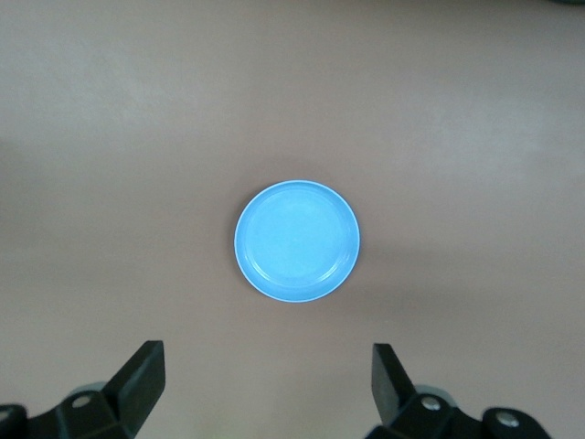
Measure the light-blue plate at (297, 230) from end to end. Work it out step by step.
True size ≈ 19.8 cm
Edge pixels: (235, 241), (359, 241)
Size in pixels = 359 - 235 = 124 px
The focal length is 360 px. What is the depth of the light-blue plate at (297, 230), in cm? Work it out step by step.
Distance from the camera = focal length * true size / size in pixels = 360 * 19.8 / 124 = 57.5 cm
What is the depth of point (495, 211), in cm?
60.0
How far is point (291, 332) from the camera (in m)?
0.61
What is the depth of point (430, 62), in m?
0.55
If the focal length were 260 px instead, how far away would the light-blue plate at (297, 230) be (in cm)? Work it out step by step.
Distance from the camera = focal length * true size / size in pixels = 260 * 19.8 / 124 = 41.5 cm
